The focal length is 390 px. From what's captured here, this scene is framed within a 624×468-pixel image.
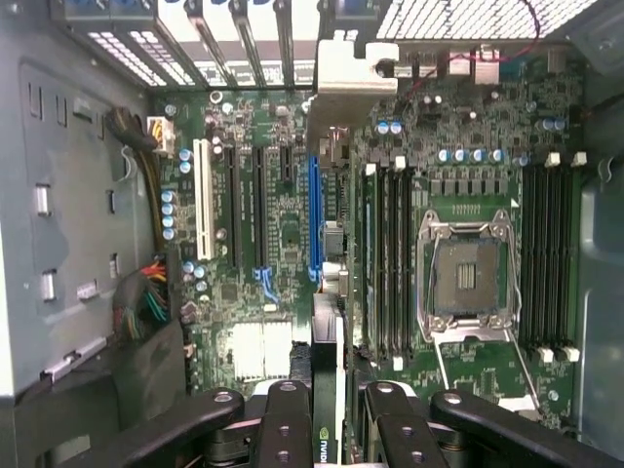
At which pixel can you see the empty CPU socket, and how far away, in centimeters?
(466, 273), 29.6 centimeters

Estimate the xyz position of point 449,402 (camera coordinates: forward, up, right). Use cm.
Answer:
(9.7, -4.2, 3.5)

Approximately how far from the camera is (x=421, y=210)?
29.2 centimetres

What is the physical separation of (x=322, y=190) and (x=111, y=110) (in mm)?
146

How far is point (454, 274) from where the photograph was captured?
295 mm

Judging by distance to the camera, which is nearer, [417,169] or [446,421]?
[446,421]

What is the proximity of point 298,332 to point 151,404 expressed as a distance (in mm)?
115

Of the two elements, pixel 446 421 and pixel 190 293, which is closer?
pixel 446 421

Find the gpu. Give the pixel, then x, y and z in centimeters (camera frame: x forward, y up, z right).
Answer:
[326, 390], at (12.7, -5.0, 0.5)

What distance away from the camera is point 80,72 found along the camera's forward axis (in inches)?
7.78

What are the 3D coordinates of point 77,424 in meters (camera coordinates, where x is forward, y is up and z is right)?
(0.165, -0.081, -0.101)

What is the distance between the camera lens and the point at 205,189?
276 mm

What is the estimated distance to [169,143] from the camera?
270 millimetres

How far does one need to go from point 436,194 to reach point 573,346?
164 mm

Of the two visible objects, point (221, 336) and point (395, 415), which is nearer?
point (395, 415)

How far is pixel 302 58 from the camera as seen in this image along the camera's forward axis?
0.23 metres

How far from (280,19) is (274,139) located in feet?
0.36

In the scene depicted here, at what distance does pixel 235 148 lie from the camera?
0.28 metres

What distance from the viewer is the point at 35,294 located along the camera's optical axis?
6.39 inches
